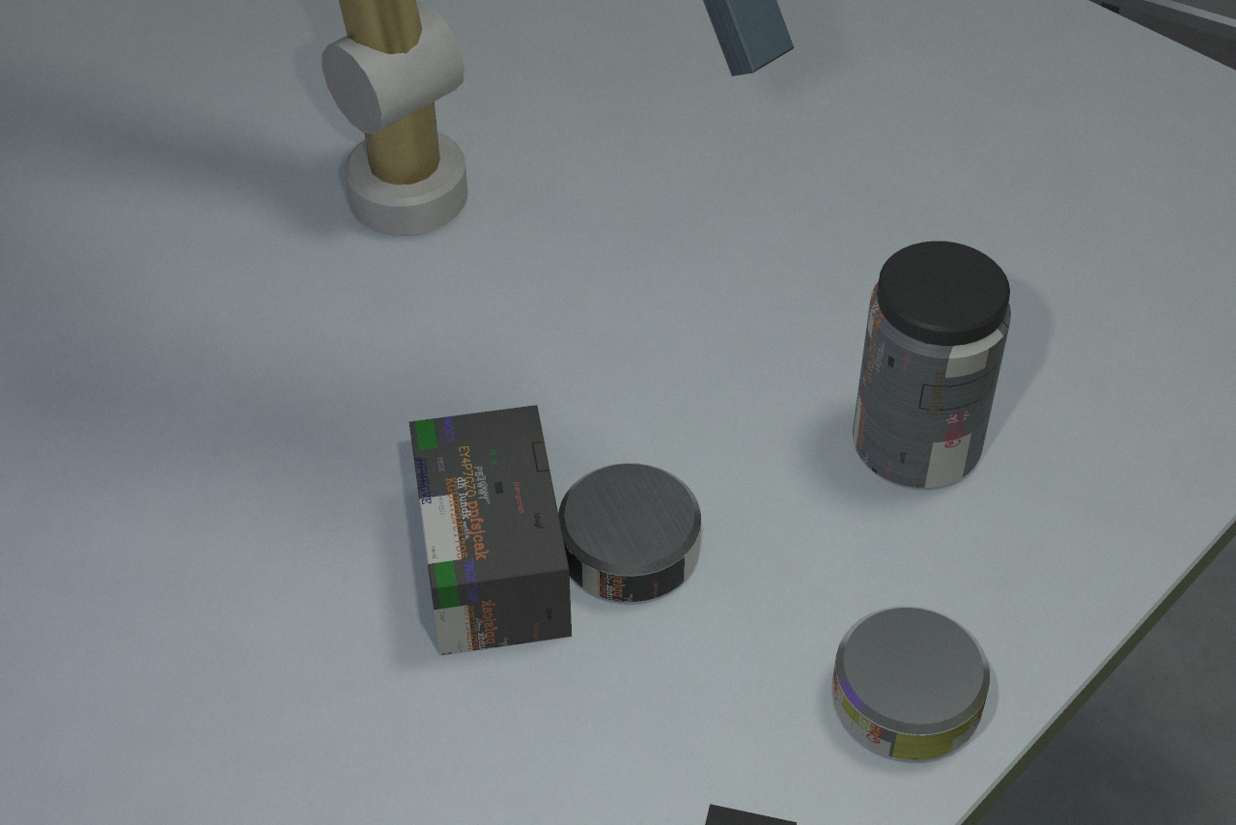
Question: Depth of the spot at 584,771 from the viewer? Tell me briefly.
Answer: 101.9 cm or so.

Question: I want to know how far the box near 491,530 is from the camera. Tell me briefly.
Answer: The camera is 104.7 cm from the box near 491,530.

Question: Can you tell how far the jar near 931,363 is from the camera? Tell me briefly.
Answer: It's roughly 106.2 cm from the lens.

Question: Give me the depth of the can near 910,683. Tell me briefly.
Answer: I'd say 101.4 cm.

